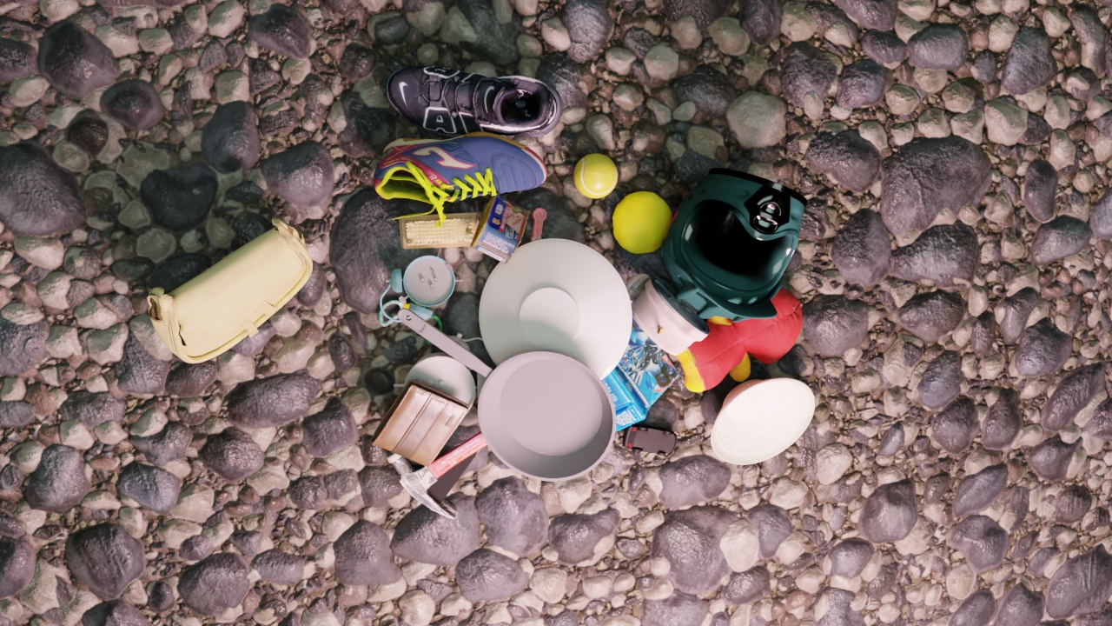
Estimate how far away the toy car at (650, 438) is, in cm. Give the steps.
Edges: (624, 435), (676, 445)
Physical span ≈ 8.4 cm
Span in pixels = sqrt((676 - 624)^2 + (445 - 435)^2) = 53 px
Focal length ≈ 800 px
Distance from the camera = focal length * physical span / span in pixels = 800 * 8.4 / 53 = 126.8 cm
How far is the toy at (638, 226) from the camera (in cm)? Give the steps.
Edges: (641, 191), (641, 254)
Physical span ≈ 9.6 cm
Span in pixels = 254 - 191 = 63 px
Distance from the camera = focal length * physical span / span in pixels = 800 * 9.6 / 63 = 121.9 cm
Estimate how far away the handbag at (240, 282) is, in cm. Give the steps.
Edges: (159, 337), (308, 250)
Physical span ≈ 23.5 cm
Span in pixels = sqrt((308 - 159)^2 + (337 - 250)^2) = 173 px
Distance from the camera = focal length * physical span / span in pixels = 800 * 23.5 / 173 = 108.7 cm
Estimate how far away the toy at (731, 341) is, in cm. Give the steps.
Edges: (682, 368), (802, 317)
Physical span ≈ 20.2 cm
Span in pixels = sqrt((802 - 682)^2 + (368 - 317)^2) = 130 px
Distance from the camera = focal length * physical span / span in pixels = 800 * 20.2 / 130 = 124.3 cm
